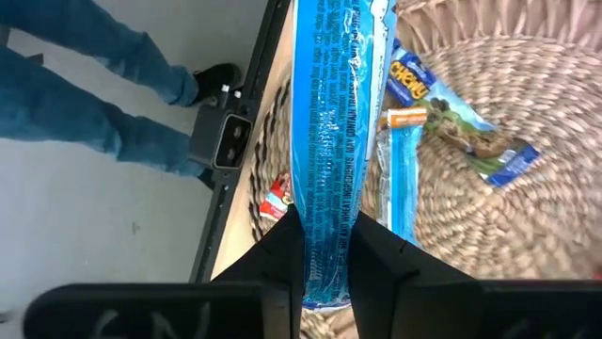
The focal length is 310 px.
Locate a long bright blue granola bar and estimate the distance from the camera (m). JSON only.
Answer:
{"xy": [324, 112], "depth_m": 0.082}

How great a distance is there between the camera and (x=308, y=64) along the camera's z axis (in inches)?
3.15

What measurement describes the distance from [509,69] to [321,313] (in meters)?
0.240

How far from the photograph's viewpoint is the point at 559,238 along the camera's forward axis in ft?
0.708

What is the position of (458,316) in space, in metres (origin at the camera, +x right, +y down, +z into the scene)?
(0.022, 0.021, 0.043)

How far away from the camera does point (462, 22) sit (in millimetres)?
233

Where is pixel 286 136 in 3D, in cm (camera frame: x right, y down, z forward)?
(-1.1, -2.6, 25.7)

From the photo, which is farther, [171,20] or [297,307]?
[171,20]

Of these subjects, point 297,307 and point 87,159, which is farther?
point 87,159

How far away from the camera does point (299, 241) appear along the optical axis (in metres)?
0.079

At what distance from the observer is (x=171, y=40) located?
1.197 metres

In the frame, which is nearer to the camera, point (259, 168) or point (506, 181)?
point (506, 181)

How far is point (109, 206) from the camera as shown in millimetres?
1282

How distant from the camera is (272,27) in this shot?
271mm

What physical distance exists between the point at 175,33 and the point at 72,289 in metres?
1.361

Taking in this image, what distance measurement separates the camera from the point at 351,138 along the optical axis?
0.083 meters

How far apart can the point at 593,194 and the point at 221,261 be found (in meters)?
0.292

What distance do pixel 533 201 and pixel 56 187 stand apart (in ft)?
5.517

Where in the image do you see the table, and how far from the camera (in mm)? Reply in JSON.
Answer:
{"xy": [239, 218], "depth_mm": 275}
